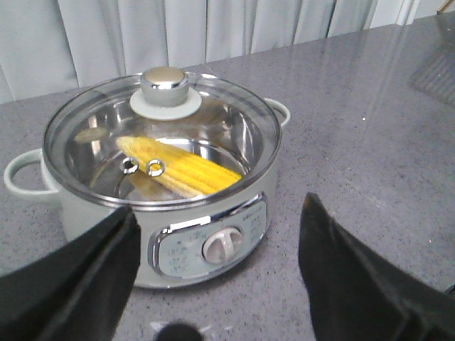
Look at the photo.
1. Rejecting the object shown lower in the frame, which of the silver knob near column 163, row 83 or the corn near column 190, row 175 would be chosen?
the silver knob
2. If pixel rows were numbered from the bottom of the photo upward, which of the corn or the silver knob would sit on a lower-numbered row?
the corn
